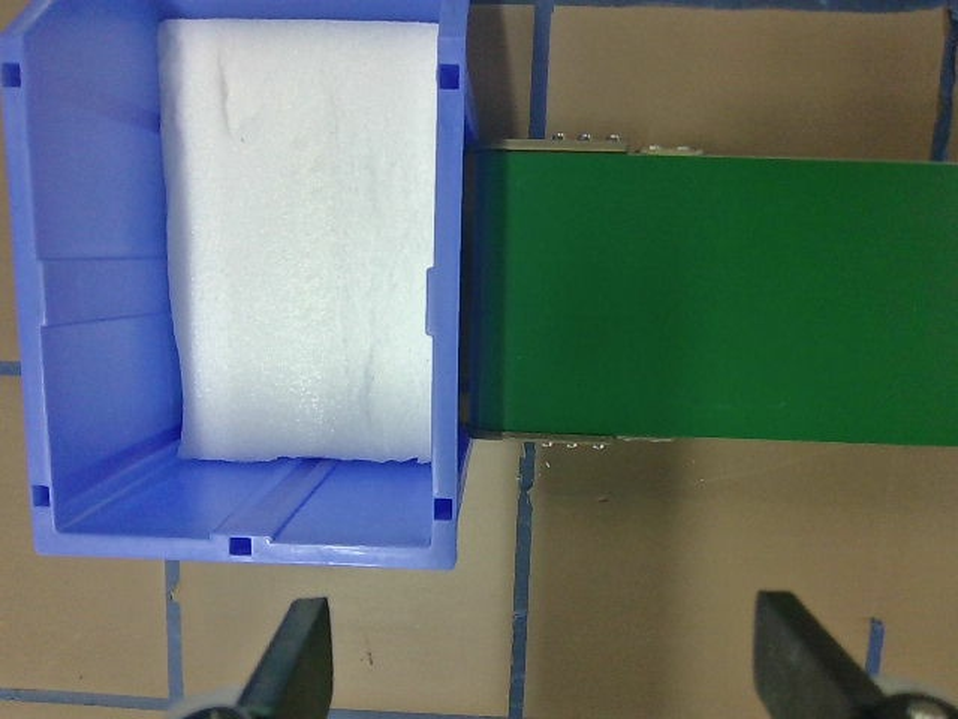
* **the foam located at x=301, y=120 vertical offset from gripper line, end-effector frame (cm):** 16.9 up
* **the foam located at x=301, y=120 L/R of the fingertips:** left
